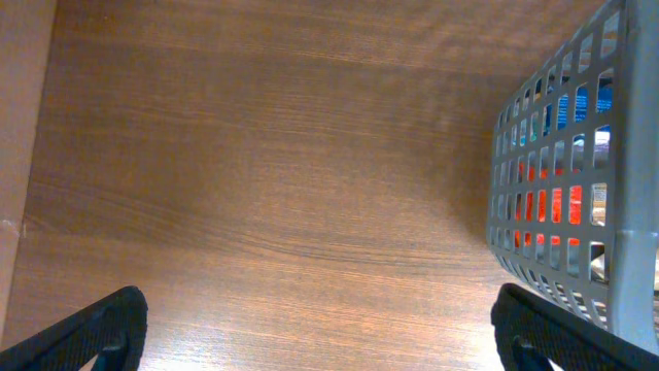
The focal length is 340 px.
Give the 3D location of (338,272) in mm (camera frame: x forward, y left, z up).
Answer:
(438, -10, -113)

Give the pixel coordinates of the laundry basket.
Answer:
(557,206)

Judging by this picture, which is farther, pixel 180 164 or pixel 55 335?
pixel 180 164

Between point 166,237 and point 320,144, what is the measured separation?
0.807 feet

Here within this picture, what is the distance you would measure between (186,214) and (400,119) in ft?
1.039

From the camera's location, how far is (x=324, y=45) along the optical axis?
1.513 feet

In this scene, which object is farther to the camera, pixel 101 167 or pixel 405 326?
pixel 101 167

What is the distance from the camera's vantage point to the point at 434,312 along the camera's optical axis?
427mm

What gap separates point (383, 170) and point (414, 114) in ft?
0.280

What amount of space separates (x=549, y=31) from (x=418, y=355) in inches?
18.10

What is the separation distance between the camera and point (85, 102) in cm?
47.7

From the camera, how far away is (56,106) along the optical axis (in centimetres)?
47.9

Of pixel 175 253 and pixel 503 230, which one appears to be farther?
pixel 175 253

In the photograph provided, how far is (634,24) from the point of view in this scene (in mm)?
168

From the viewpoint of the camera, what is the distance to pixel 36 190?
47.1cm

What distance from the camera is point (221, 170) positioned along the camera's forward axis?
45.8 centimetres

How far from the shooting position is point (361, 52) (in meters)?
0.457

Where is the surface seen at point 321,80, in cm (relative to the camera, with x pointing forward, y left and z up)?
(45.8, 1.3, 14.4)
